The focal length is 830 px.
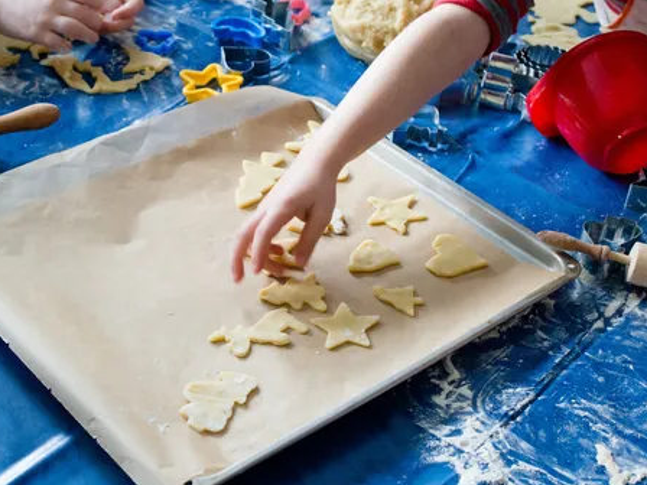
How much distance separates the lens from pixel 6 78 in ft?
3.96

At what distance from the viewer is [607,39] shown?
111 cm

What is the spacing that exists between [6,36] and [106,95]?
0.19 meters

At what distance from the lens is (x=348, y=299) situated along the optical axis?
0.89 metres

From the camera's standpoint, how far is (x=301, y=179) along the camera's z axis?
86 cm

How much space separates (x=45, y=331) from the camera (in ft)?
2.60

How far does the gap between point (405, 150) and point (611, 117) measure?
0.88 feet

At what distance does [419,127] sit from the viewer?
1.16m

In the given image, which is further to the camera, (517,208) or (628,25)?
(628,25)

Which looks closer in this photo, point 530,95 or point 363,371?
point 363,371

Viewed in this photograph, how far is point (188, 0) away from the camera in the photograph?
4.68 ft

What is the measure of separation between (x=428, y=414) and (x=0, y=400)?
16.0 inches

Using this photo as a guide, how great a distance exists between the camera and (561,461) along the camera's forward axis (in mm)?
778

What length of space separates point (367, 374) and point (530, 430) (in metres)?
0.17

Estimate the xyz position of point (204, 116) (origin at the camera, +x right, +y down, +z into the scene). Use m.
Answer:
(-0.16, -0.17, 1.09)

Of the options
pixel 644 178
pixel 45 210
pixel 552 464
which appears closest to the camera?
pixel 552 464

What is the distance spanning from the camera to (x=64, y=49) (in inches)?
47.1

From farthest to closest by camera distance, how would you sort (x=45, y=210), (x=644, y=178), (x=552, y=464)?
(x=644, y=178) → (x=45, y=210) → (x=552, y=464)

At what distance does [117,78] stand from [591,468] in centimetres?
86

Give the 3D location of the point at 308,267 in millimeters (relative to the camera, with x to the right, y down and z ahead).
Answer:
(-17, 28, 922)

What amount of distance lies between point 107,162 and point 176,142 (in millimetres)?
94

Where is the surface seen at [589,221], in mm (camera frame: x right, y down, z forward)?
(335, -26, 1061)

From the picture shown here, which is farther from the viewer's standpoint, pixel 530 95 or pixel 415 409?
pixel 530 95
